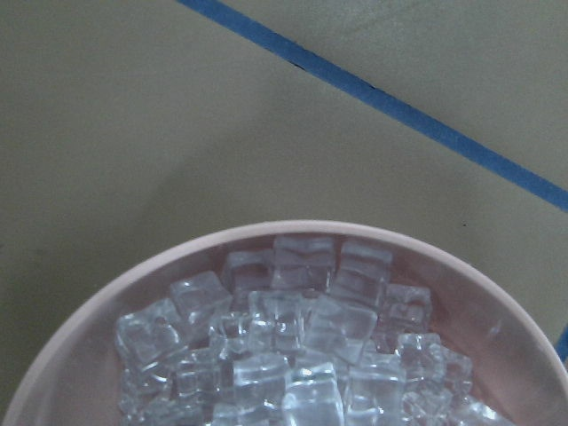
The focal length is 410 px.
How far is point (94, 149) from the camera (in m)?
0.215
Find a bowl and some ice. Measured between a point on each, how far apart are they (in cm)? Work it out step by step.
Bowl: pixel (69, 385), depth ≈ 15.3 cm
Ice: pixel (304, 259), depth ≈ 16.8 cm
Gap in the image plane ≈ 10.0 cm
Depth gap = 16.8 − 15.3 = 1.5 cm
Total distance = √(gap in the image plane² + depth gap²) = √(10.0² + 1.5²) = 10.1 cm
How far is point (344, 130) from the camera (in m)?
0.221
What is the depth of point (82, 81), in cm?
21.2
